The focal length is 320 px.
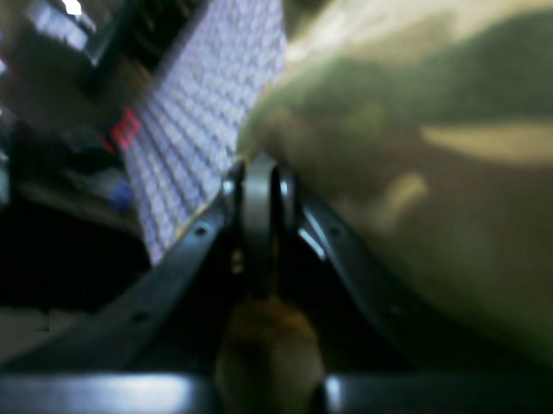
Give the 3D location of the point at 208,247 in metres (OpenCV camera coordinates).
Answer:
(-0.017, 0.010, 0.079)

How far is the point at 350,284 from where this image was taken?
65 mm

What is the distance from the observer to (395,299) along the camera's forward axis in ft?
0.203

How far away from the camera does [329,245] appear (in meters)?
0.078

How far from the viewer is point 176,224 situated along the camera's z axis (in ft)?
0.799

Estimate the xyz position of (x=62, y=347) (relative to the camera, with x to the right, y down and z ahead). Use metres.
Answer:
(-0.034, 0.022, 0.049)

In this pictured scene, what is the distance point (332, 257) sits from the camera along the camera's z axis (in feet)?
0.242

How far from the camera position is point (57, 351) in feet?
0.158

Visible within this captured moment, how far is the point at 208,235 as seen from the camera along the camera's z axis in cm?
8.4

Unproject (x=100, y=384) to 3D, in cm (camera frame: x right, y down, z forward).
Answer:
(-2.1, 2.1, 3.6)

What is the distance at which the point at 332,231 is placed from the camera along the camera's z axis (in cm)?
8.4

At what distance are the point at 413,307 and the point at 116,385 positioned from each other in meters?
0.051

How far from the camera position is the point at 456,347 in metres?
0.051
